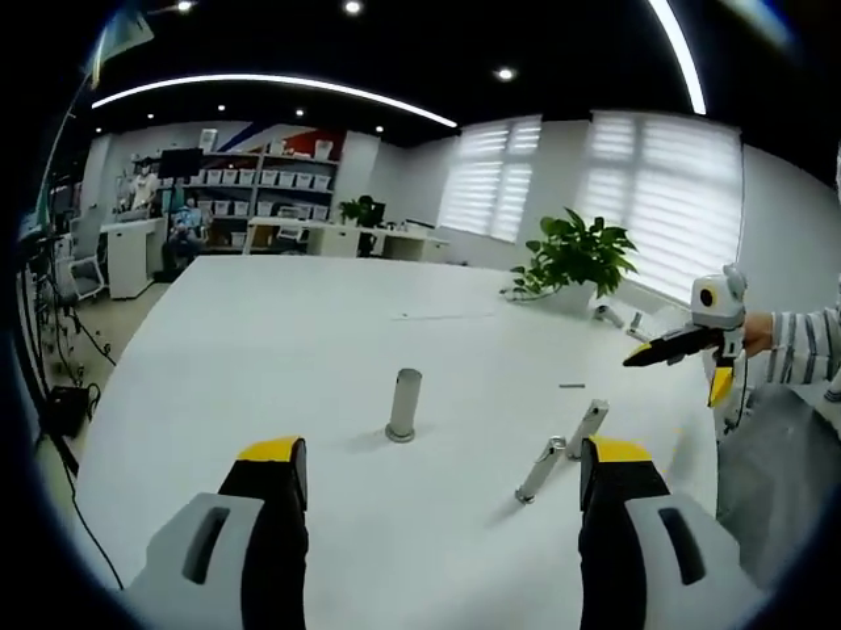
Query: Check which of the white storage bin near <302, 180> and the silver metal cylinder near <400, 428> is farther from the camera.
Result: white storage bin
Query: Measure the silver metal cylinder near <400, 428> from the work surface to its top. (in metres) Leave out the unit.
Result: 0.065
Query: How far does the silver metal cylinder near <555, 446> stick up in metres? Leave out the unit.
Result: 0.064
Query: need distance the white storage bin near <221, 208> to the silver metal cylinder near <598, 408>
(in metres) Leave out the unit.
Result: 5.371
